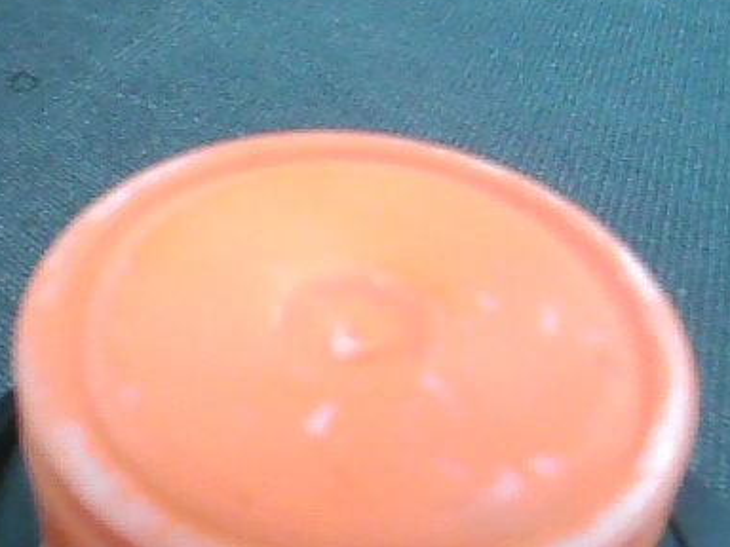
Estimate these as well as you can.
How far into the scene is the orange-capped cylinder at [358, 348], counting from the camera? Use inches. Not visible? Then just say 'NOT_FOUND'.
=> Approximately 2.9 inches.
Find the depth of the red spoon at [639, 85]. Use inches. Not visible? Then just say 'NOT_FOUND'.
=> NOT_FOUND
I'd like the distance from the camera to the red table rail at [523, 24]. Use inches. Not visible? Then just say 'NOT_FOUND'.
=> NOT_FOUND
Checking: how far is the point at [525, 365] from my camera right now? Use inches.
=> Approximately 3.0 inches.
